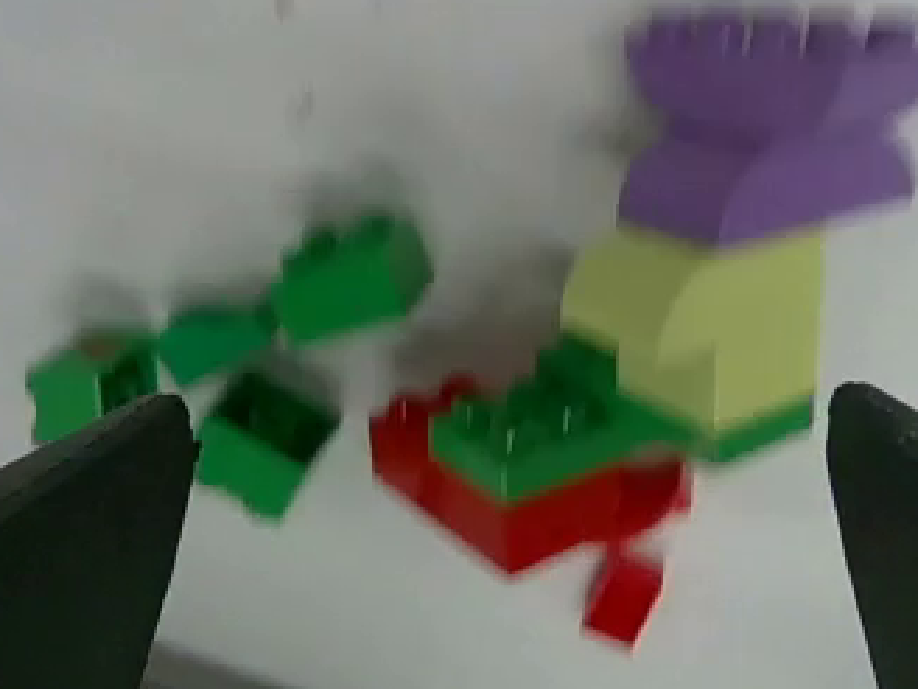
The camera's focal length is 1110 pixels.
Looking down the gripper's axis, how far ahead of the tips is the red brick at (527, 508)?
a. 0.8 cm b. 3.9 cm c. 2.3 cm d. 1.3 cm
b
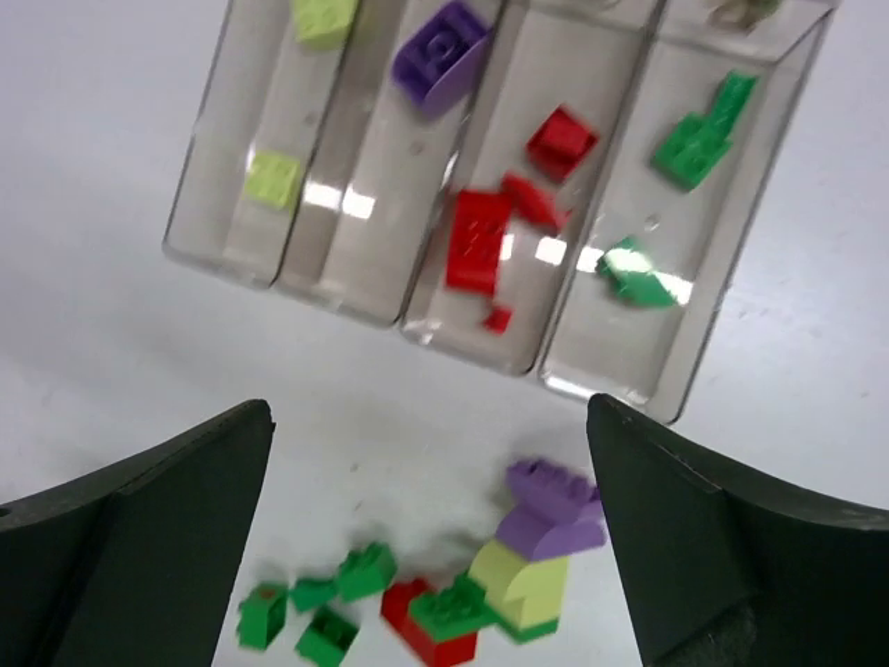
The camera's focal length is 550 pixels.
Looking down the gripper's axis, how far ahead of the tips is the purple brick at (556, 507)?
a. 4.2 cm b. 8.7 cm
a
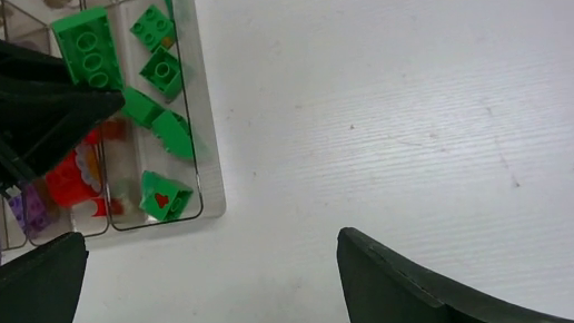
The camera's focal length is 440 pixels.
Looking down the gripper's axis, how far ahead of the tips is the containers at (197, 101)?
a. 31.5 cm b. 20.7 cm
b
